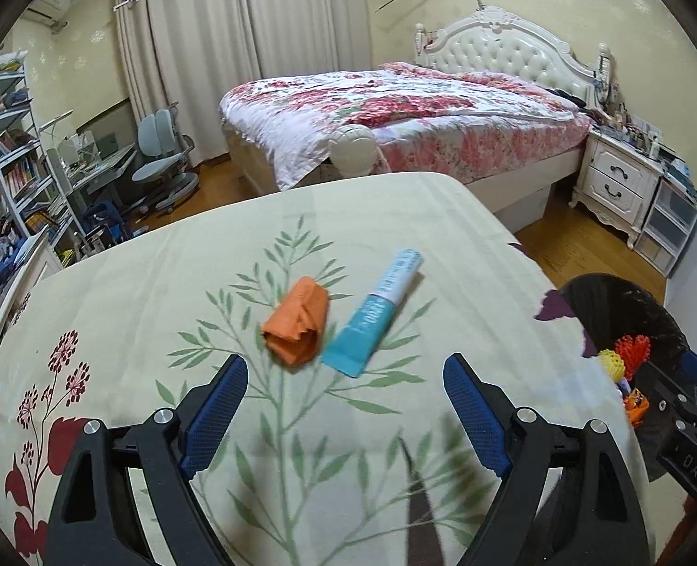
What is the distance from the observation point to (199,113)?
6.622 feet

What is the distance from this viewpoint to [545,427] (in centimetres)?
6.1

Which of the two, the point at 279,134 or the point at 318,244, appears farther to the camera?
the point at 279,134

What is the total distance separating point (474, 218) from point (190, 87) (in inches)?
109.75

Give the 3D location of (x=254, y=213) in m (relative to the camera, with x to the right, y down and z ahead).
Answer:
(-0.098, -0.073, 0.279)

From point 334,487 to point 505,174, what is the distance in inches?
40.55

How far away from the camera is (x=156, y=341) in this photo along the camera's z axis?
0.170 m

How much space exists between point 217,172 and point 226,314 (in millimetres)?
2563

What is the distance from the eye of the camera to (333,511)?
94mm

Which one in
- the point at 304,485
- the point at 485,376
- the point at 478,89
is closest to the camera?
the point at 304,485

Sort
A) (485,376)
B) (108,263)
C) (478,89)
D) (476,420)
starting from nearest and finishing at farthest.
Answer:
(476,420) < (485,376) < (108,263) < (478,89)

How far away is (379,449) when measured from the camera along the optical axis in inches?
4.52

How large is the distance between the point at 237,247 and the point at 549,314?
0.841 ft

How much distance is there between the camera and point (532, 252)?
3.674ft

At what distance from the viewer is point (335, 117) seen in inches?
21.32

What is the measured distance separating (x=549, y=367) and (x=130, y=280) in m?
0.361

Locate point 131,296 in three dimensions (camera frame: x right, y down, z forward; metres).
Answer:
(-0.205, 0.012, 0.209)

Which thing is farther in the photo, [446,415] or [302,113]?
[302,113]

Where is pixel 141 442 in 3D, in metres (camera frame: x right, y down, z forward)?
(-0.058, 0.045, 0.053)

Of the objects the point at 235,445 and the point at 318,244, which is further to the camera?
the point at 318,244

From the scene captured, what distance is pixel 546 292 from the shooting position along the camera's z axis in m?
0.173

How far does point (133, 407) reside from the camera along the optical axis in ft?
0.429

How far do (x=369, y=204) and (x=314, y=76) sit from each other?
6.646ft
